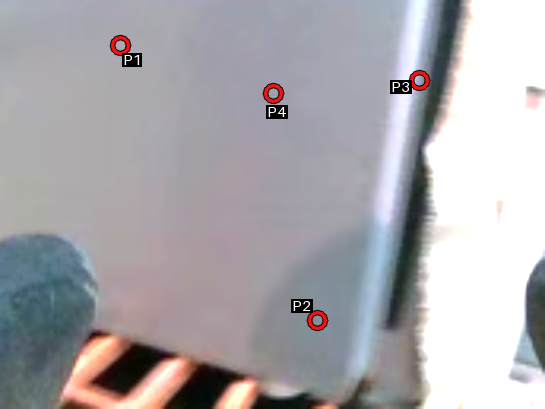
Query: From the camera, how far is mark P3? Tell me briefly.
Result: Roughly 13.1 inches from the viewpoint.
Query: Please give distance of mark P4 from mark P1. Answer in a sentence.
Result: It's about 3.5 inches.
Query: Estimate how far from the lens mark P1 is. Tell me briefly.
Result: Around 15.0 inches.
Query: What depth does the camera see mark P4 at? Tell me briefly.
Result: Depth: 14.2 inches.
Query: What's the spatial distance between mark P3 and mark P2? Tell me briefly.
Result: 5.5 inches or so.
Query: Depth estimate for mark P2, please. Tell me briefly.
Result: Estimated at 15.5 inches.
